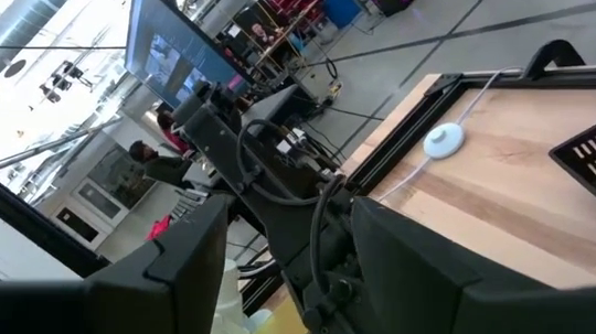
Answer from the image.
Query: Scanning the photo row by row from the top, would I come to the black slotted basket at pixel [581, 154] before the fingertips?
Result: Yes.
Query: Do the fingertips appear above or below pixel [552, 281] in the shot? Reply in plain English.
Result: In the shot, the fingertips are above pixel [552, 281].
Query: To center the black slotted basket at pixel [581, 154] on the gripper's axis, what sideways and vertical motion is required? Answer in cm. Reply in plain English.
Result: The in-plane displacement from the gripper axis to the black slotted basket at pixel [581, 154] amounts to 33.0 cm to the right and 8.1 cm down.
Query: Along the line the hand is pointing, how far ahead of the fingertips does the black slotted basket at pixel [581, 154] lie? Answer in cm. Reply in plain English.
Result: In the gripper's forward direction, the gap from the tips to the black slotted basket at pixel [581, 154] measures 25.1 cm.
